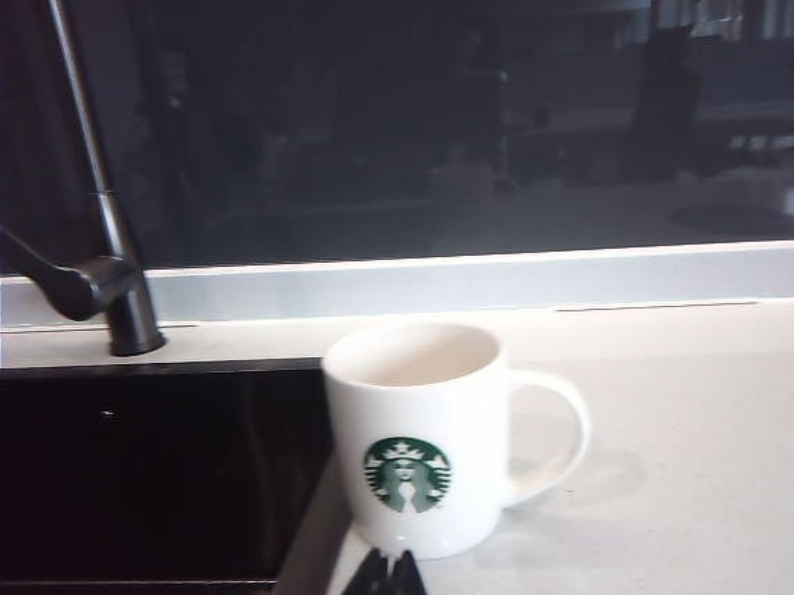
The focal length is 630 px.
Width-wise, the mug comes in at 11.6 centimeters.
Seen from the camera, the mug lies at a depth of 26.9 centimeters.
